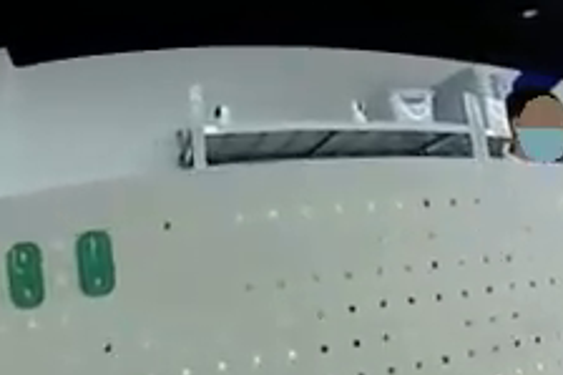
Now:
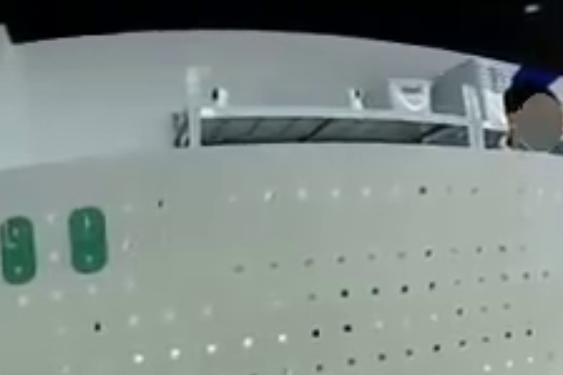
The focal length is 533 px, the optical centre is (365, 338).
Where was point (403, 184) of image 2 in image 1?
[406, 198]
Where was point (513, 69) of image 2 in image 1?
[514, 74]
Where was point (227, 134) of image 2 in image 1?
[231, 151]
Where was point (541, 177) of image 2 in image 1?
[543, 185]
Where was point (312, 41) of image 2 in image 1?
[313, 55]
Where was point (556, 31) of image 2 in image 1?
[555, 35]
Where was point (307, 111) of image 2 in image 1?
[310, 125]
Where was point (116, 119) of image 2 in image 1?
[121, 139]
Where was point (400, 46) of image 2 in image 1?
[400, 56]
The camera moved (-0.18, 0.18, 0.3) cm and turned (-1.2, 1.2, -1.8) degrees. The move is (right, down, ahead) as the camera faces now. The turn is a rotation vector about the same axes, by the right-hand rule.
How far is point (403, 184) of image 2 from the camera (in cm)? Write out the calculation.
In image 1: (406, 198)
Lens distortion: small
Corrected for the turn = (406, 198) rotated by (1.2, -1.2, 1.8) degrees = (400, 187)
Parallax in x = 400 - 403 = -3 px, too small to triangulate
Estimated depth: about 41.1 cm
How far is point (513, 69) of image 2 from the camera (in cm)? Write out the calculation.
In image 1: (514, 74)
Lens distortion: too large to triangulate
Estimated depth: about 359.4 cm
